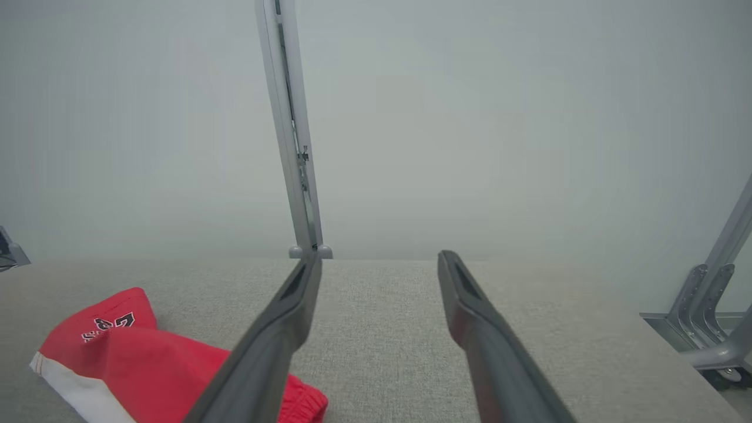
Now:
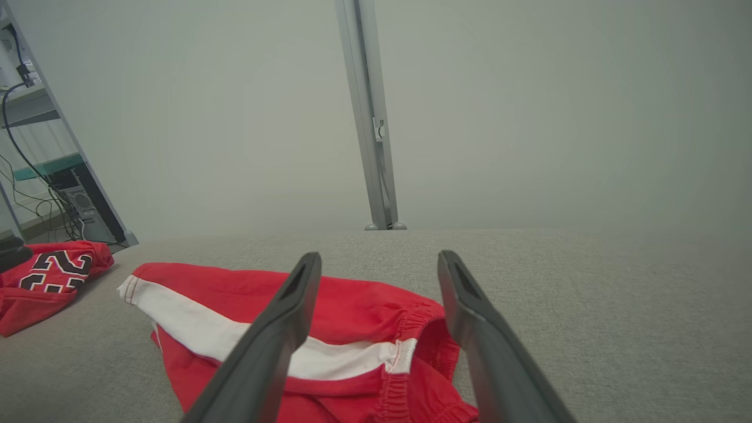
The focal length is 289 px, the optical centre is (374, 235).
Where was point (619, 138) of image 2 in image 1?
[515, 175]
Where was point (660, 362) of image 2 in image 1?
hidden
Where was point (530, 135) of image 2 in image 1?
[441, 168]
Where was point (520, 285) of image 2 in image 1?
[409, 321]
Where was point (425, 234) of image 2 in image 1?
[335, 265]
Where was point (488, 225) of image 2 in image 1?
[407, 248]
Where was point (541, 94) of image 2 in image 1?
[451, 132]
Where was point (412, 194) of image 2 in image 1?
[336, 216]
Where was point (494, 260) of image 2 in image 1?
[392, 294]
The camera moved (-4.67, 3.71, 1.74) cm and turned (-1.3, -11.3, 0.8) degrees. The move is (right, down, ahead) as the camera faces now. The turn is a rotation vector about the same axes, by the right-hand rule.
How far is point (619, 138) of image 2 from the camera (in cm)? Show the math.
In image 1: (515, 175)
Lens distortion: too large to triangulate
Estimated depth ≈ 54.7 cm
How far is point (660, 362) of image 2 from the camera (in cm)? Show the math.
In image 1: hidden, so can't triangulate
Estimated depth ≈ 20.5 cm
